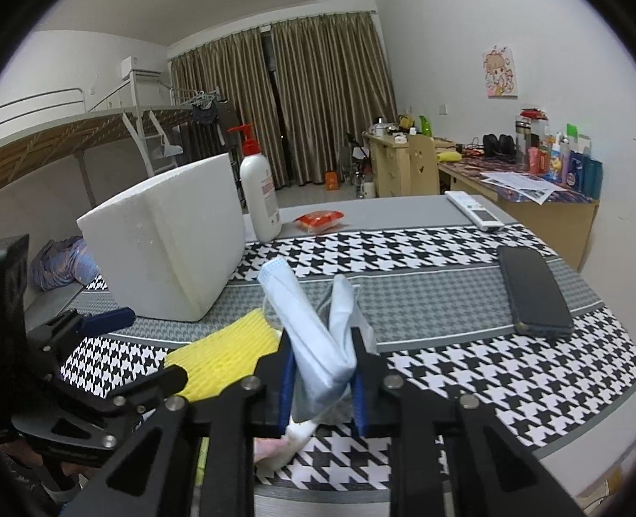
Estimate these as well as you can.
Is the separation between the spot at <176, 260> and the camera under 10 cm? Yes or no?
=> No.
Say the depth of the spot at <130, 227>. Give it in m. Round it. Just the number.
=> 0.21
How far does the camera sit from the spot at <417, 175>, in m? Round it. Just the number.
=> 1.16
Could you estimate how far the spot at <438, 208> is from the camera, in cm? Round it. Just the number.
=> 46
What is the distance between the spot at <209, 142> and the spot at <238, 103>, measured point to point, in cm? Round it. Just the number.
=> 77
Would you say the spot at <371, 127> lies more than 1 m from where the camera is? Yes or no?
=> Yes.
